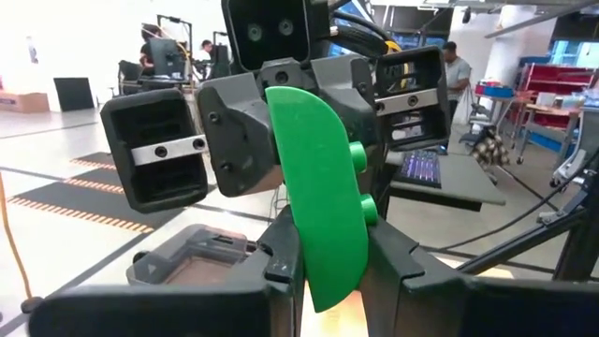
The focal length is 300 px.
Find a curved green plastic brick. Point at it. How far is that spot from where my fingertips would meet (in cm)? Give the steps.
Where the fingertips would meet: pixel (330, 224), depth ~ 11.0 cm
Curved green plastic brick: pixel (319, 164), depth ~ 8.6 cm
Ahead = object depth - fingertip depth = 8.6 - 11.0 = -2.4 cm
Right of the fingertips ~ -0.5 cm
Down from the fingertips ~ -2.1 cm
Straight-line distance = sqrt(ahead**2 + right**2 + down**2) = sqrt((-2.4)**2 + (-0.5)**2 + (-2.1)**2) = 3.2 cm
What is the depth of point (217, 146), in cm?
14.5
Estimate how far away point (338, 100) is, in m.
0.136
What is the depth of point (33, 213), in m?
2.458
